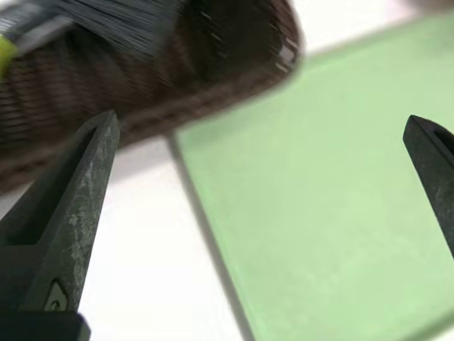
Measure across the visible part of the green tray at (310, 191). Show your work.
Physical size ≈ 27.0 cm
Edge pixels: (338, 49), (449, 324)
Size in pixels = √((449 − 338)² + (324 − 49)²) = 297 px
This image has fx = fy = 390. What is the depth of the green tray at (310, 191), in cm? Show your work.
Distance from the camera = focal length × physical size ÷ size in pixels = 390 × 27.0 ÷ 297 = 35.5 cm
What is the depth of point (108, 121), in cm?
11.6
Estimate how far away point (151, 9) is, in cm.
23.0
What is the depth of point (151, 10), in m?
0.230
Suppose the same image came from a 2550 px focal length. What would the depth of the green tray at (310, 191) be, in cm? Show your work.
Distance from the camera = focal length × physical size ÷ size in pixels = 2550 × 27.0 ÷ 297 = 231.8 cm
